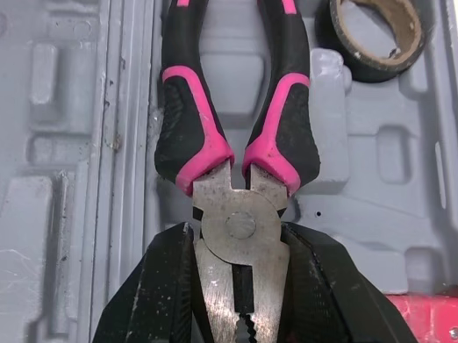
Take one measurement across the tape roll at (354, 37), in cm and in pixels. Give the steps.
True size ≈ 4.1 cm
Opposite edges: (317, 37), (424, 37)
Size in pixels = 424 - 317 = 107 px
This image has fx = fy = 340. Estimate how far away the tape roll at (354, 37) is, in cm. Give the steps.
Depth = focal length · true size / size in pixels = 340 · 4.1 / 107 = 13.0 cm
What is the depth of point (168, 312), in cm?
6.2
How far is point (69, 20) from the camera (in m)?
0.136
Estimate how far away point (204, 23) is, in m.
0.140
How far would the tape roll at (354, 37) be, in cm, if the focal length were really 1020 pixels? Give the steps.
Depth = focal length · true size / size in pixels = 1020 · 4.1 / 107 = 39.1 cm
